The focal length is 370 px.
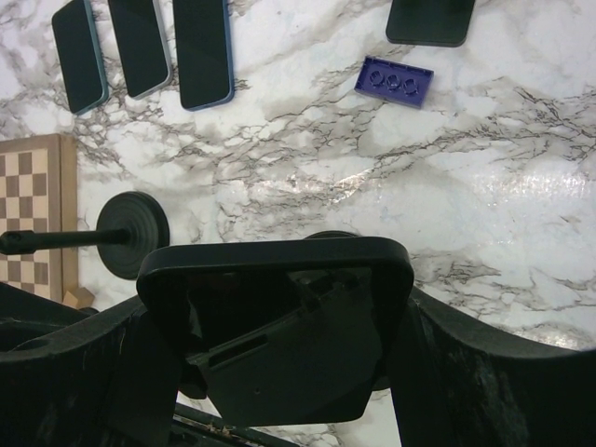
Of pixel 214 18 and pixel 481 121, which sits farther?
pixel 214 18

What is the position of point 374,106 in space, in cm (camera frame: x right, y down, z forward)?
(7.0, -11.3, 34.6)

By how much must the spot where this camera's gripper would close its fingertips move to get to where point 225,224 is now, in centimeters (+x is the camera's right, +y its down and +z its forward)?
(-7.8, -2.0, 26.4)

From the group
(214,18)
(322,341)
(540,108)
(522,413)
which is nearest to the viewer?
(522,413)

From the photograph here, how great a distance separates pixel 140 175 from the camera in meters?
0.461

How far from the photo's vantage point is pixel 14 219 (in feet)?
1.714

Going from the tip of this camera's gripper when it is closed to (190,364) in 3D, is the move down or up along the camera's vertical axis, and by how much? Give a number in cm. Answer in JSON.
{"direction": "down", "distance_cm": 2.5}

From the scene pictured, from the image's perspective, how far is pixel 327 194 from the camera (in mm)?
366

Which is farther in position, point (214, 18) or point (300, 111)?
point (214, 18)

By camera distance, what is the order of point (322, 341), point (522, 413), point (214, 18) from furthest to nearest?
point (214, 18) > point (322, 341) > point (522, 413)

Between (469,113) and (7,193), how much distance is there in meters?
0.613

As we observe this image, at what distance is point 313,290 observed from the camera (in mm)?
92

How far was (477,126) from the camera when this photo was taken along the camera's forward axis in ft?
1.025

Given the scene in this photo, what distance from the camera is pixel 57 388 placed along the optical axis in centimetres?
6.5

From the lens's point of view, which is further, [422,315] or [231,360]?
[231,360]

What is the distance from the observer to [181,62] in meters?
0.424

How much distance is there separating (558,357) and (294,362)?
0.088 metres

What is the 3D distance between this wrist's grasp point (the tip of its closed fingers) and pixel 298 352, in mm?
41

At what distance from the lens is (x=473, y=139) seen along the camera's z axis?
0.313 meters

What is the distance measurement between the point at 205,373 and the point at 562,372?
0.105 metres

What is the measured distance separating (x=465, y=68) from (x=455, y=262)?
169 mm

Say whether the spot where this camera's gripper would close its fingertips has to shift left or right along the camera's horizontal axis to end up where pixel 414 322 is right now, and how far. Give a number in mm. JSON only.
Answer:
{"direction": "right", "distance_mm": 36}

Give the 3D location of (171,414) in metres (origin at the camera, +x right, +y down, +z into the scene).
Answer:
(-0.042, 0.062, 0.118)

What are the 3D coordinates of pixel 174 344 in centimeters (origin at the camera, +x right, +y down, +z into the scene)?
(-4.0, 3.8, 11.7)

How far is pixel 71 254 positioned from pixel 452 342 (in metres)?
0.551

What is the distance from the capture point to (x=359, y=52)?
350mm

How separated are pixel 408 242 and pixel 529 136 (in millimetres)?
132
